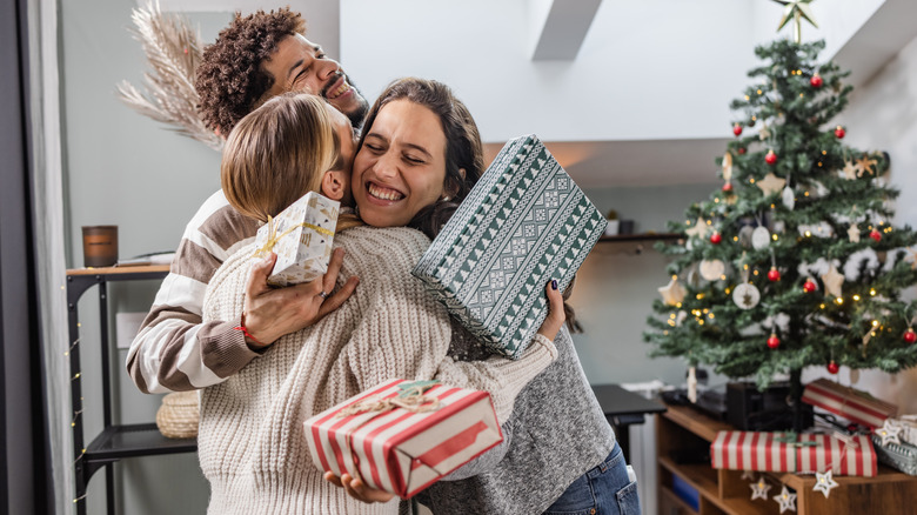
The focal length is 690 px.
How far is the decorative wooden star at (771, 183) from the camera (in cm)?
280.7
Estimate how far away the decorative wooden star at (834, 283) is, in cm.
268.6
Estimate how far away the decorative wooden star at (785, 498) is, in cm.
275.2
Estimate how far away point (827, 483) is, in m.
2.582
